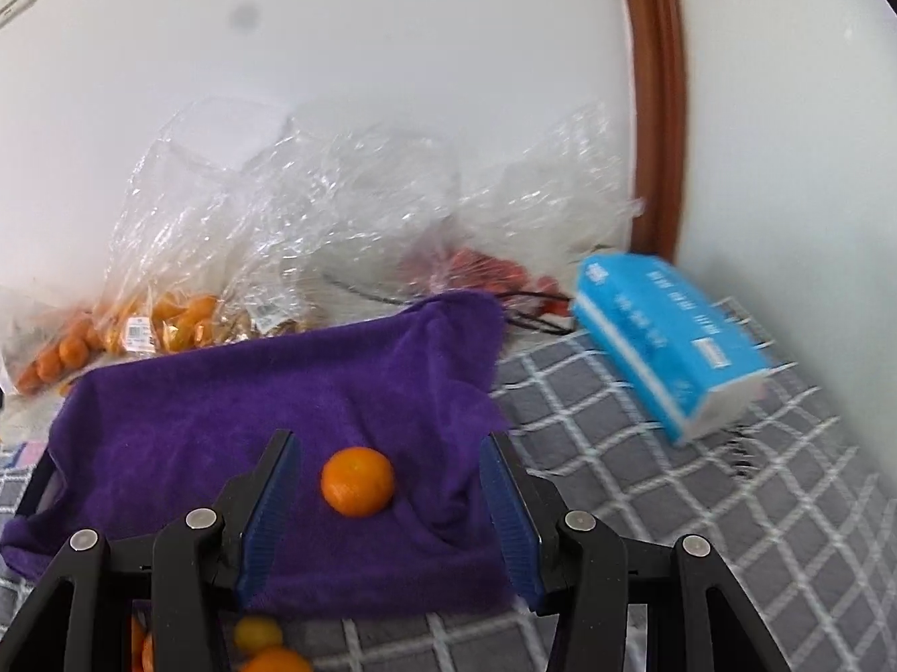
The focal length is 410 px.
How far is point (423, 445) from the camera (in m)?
0.25
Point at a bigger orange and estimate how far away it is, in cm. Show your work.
Pixel: (358, 476)
Edge pixels: (320, 482), (394, 482)
Size in the image = 394 − 320 = 74 px
Real size ≈ 4.0 cm
Distance from the camera = focal length × real size / size in the image = 410 × 4.0 / 74 = 22.2 cm
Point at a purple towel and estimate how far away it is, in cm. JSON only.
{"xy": [149, 439], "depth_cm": 28.2}
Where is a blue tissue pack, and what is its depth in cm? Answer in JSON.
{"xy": [693, 366], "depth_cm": 19.6}
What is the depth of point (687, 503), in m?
0.18
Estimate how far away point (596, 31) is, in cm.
35.6
